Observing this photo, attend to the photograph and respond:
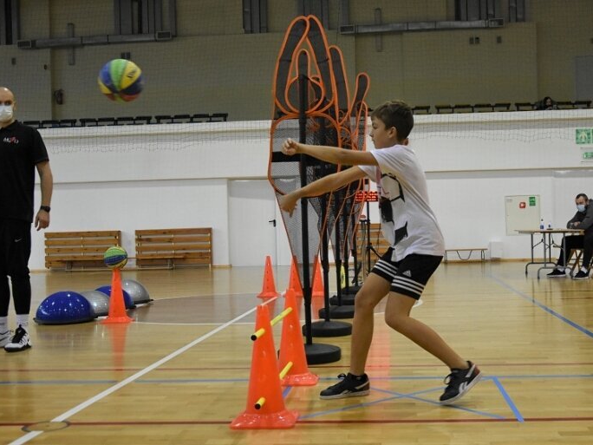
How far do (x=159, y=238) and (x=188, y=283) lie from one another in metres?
6.15

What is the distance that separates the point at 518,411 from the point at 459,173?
51.9ft

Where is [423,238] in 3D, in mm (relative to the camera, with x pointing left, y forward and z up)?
(-647, 3586, -80)

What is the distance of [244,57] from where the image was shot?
2193 cm

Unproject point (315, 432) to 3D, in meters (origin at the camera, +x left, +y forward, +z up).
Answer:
(-0.08, 3.18, -0.95)

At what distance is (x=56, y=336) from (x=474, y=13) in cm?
1848

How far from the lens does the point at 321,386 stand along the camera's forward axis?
4.14m

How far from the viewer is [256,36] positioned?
2185 centimetres

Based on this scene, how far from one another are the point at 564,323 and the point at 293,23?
3.69 metres

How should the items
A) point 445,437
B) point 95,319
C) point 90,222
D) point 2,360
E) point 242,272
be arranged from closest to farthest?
point 445,437, point 2,360, point 95,319, point 242,272, point 90,222

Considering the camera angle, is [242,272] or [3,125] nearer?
[3,125]

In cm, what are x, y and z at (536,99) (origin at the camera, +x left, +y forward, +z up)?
(-713, 2086, 366)

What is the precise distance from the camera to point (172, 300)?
1001cm

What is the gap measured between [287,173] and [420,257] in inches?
90.0

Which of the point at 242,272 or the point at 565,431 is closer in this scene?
the point at 565,431

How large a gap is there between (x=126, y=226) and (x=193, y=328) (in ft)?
43.7

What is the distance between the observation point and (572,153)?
18.2 m

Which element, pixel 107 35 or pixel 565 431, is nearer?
pixel 565 431

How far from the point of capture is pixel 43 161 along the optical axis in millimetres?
5606

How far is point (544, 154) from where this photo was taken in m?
18.3

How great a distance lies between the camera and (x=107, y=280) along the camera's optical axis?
14946 mm

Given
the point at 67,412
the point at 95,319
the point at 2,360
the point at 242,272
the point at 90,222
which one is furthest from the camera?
the point at 90,222

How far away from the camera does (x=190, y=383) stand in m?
4.33
